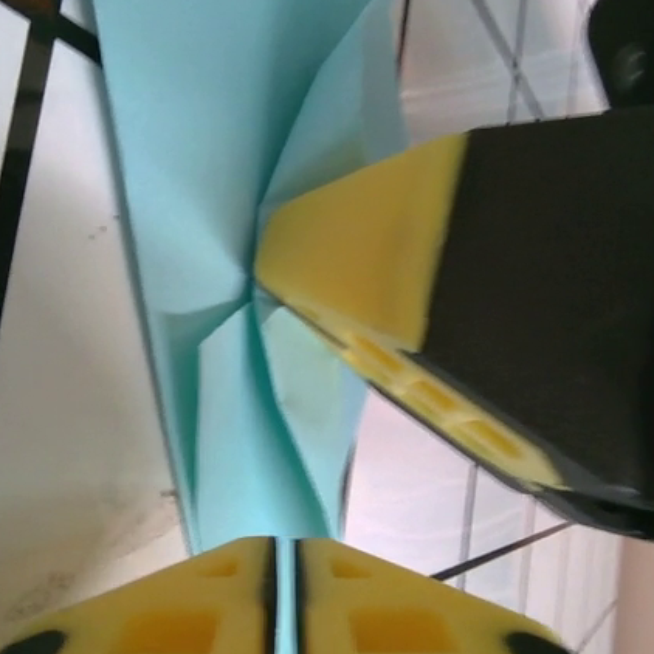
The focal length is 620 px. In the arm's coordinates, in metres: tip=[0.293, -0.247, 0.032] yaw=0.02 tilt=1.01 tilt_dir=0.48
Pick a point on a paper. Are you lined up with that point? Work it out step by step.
Paper: pixel (251, 75)
Spot straight below the gripper: (172, 531)
Gap right in the image ≈ 0.021 m
Gap up in the image ≈ 0.084 m
Image right, in the arm's axes = (cos(yaw), sin(yaw)) = (cos(0.02), sin(0.02)) = (1.000, 0.020)
Image up, in the arm's axes = (-sin(yaw), cos(yaw)) = (-0.020, 1.000)
Move = gap right × image right + gap up × image up = 0.021 × (1.000, 0.020) + 0.084 × (-0.020, 1.000) = (0.019, 0.084) m
New position = tip + move = (0.293, -0.247) + (0.019, 0.084) = (0.312, -0.163) m
Length of the move = √(0.019² + 0.084²) = 0.086 m
Lined up (within 0.02 m)? 0.086 ≥ 0.02, so no
